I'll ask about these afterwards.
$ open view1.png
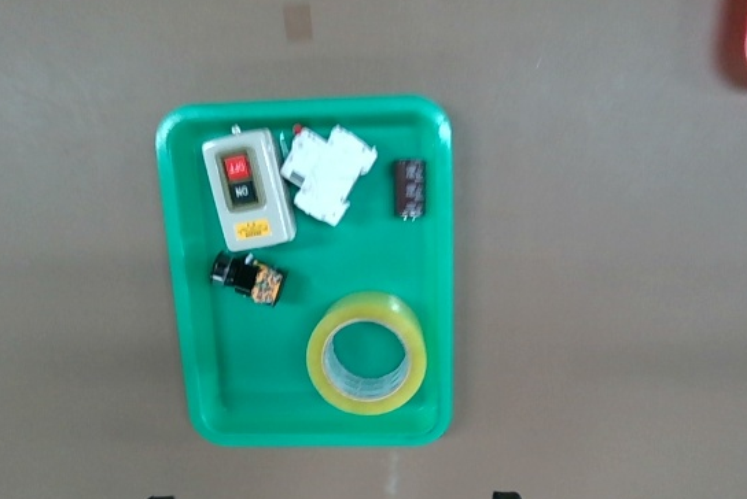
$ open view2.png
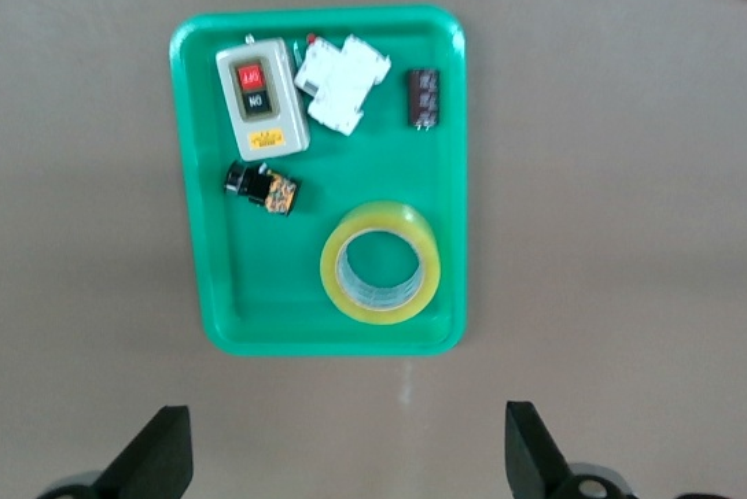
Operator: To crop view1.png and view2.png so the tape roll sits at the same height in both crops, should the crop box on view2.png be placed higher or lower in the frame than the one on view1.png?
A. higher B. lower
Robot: A.
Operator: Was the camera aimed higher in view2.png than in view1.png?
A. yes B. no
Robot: B.
